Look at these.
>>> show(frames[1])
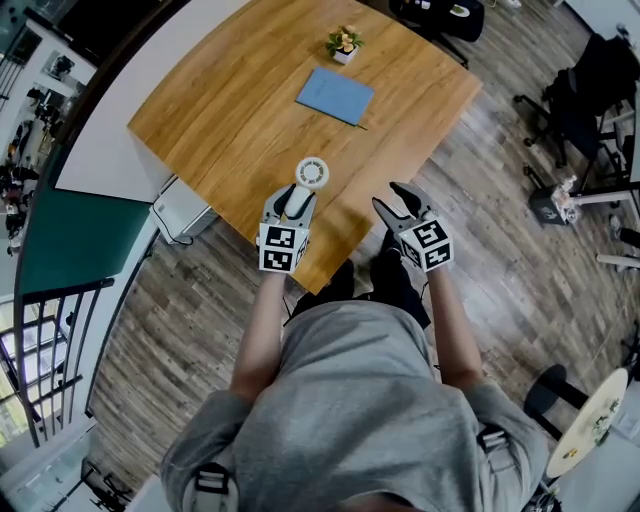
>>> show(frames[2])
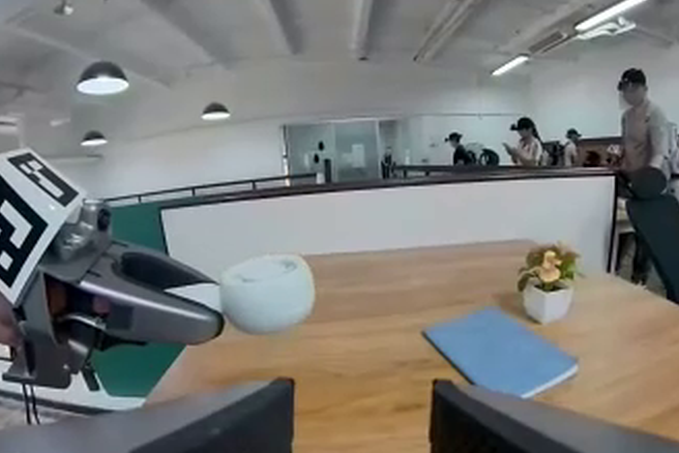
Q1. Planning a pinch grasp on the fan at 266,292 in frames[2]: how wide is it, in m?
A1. Measured across, the fan at 266,292 in frames[2] comes to 0.074 metres.

